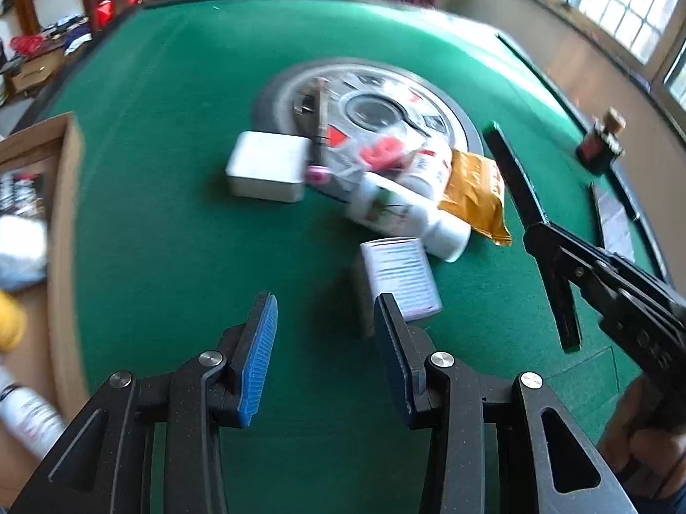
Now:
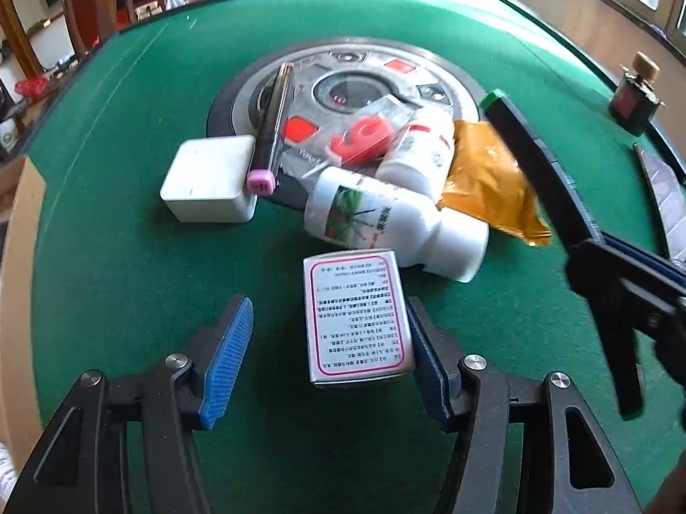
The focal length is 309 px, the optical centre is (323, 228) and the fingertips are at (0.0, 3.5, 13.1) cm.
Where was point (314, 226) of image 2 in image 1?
[356, 211]
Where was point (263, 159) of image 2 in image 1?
[320, 158]
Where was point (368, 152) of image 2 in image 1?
[388, 163]
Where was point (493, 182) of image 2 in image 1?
[475, 198]
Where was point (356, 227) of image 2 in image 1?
[387, 215]
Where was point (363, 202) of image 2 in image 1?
[393, 199]
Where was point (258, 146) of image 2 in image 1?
[314, 147]
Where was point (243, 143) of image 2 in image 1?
[302, 142]
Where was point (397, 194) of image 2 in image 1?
[415, 198]
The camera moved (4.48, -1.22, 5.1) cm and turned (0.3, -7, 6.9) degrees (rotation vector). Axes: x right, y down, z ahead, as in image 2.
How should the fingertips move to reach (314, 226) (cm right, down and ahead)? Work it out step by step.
In image 1: (356, 211)
Lens distortion: small
Without the rotation = (356, 211) rotated by (-0.3, 7, -6.9) degrees = (393, 206)
Disparity in x = 393 - 314 = 79 px
Pixels from centre = 393 - 323 = 70 px
Depth = (focal length * move right - pixels from centre * move ahead) / disparity = (309 * 4.48 - 70 * 5.1) / 79 = (1384.32 - 357) / 79 = 1027.32 / 79 = 13.0 cm
Right of the camera = (x - centre x) * depth / focal length = (314 - 323) * 13.0 / 309 = -0.4 cm
Down from the camera = (y - centre y) * depth / focal length = (226 - 228) * 13.0 / 309 = -0.1 cm
Offset = (right, down, depth) - fingertips = (-0.4, -0.1, 13.0) - (0.0, 3.5, 13.1) = (-0.4, -3.6, -0.1) cm
Between the fingers? no
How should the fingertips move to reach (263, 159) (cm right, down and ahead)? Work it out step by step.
In image 1: (320, 158)
Lens distortion: small
Without the rotation = (320, 158) rotated by (-0.3, 7, -6.9) degrees = (349, 158)
Disparity in x = 349 - 263 = 86 px
Pixels from centre = 349 - 323 = 26 px
Depth = (focal length * move right - pixels from centre * move ahead) / disparity = (309 * 4.48 - 26 * 5.1) / 86 = (1384.32 - 132.6) / 86 = 1251.72 / 86 = 14.6 cm
Right of the camera = (x - centre x) * depth / focal length = (263 - 323) * 14.6 / 309 = -2.8 cm
Down from the camera = (y - centre y) * depth / focal length = (159 - 228) * 14.6 / 309 = -3.3 cm
Offset = (right, down, depth) - fingertips = (-2.8, -3.3, 14.6) - (0.0, 3.5, 13.1) = (-2.8, -6.8, 1.5) cm
Between the fingers? no
